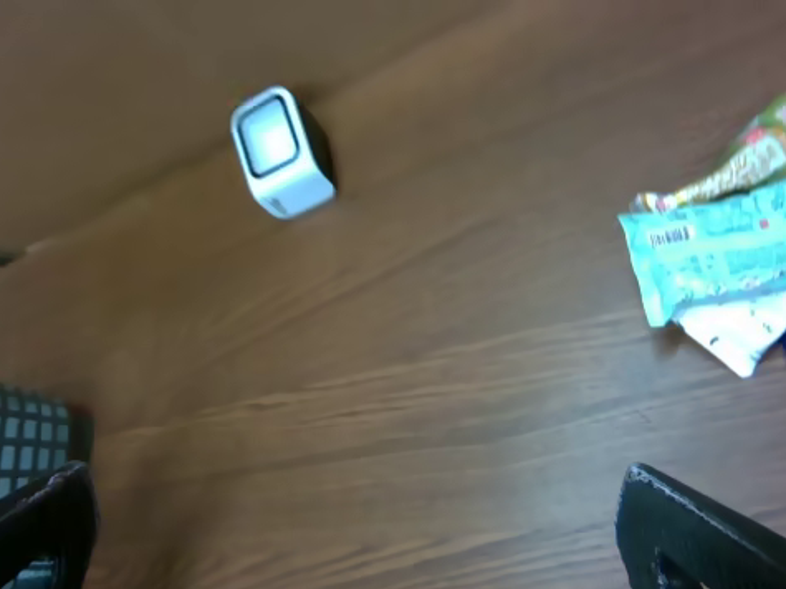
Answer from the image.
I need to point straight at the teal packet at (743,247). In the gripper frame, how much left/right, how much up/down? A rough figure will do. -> Right by 0.26 m, down by 0.05 m.
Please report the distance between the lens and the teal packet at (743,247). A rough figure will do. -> Around 0.36 m.
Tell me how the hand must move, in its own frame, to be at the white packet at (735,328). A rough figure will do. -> Right by 0.26 m, down by 0.10 m, forward by 0.26 m.
